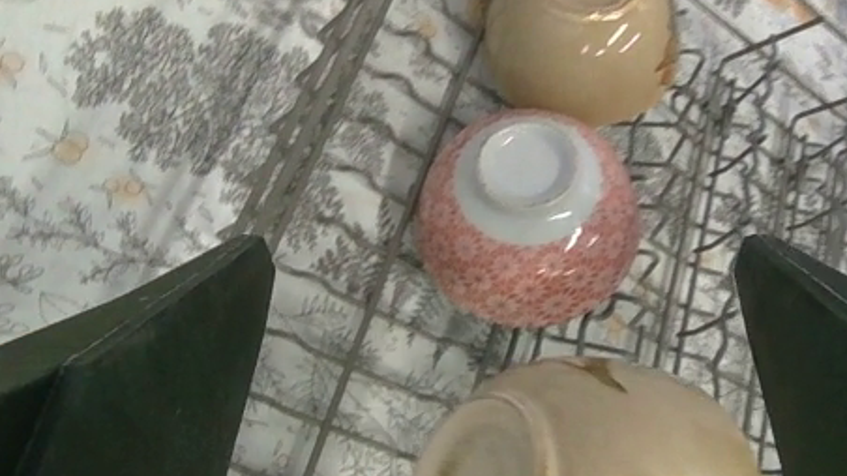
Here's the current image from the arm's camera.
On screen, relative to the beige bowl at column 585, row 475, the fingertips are higher.
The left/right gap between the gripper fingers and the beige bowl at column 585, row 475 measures 1.9cm to the right.
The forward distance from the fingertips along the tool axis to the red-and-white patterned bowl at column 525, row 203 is 13.1cm.
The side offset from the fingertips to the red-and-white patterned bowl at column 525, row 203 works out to 0.4cm to the right.
